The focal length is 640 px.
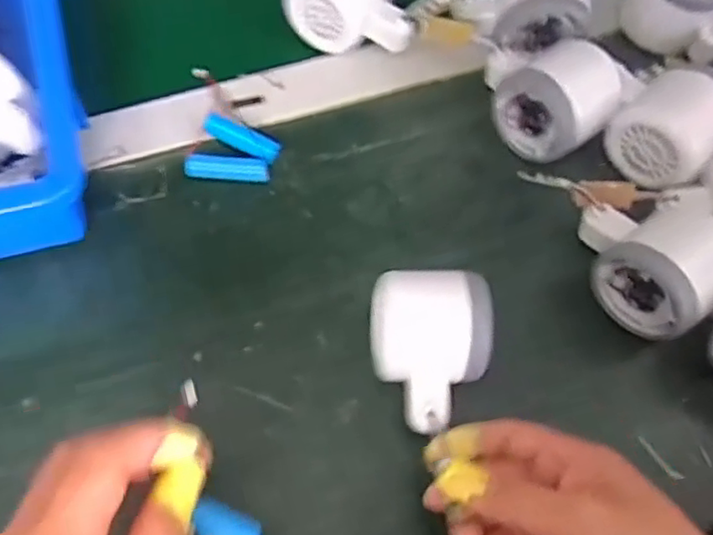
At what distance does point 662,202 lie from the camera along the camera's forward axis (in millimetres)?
398

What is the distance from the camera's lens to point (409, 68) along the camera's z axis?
1.484ft

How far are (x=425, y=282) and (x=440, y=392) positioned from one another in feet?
0.188

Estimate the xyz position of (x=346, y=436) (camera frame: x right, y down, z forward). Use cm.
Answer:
(-0.6, 9.3, 34.6)

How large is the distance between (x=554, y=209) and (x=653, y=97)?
8.2cm

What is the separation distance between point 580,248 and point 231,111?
0.781ft

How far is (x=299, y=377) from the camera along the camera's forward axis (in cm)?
35.9

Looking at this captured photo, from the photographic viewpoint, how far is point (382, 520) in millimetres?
329

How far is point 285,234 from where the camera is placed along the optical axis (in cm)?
39.6

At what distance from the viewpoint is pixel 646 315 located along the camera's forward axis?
370mm

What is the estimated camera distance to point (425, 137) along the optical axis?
43.3cm

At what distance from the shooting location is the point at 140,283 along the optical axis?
379mm

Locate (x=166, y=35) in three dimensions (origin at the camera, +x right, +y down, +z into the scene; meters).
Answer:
(-0.199, -0.240, 0.670)

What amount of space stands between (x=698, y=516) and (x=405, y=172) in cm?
25.8

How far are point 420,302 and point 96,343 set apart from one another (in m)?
0.189

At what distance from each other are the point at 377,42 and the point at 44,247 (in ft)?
0.841

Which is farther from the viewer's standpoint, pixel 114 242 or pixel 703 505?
pixel 114 242

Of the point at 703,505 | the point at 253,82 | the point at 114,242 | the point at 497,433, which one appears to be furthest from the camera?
the point at 253,82

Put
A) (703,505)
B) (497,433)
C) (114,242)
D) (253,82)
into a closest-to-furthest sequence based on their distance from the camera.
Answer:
(497,433) < (703,505) < (114,242) < (253,82)

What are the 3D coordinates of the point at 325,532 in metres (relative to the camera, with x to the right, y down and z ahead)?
(-0.016, 0.138, 0.323)

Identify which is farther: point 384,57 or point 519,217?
point 384,57

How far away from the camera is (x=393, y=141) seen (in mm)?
430

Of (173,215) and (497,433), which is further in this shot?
(173,215)
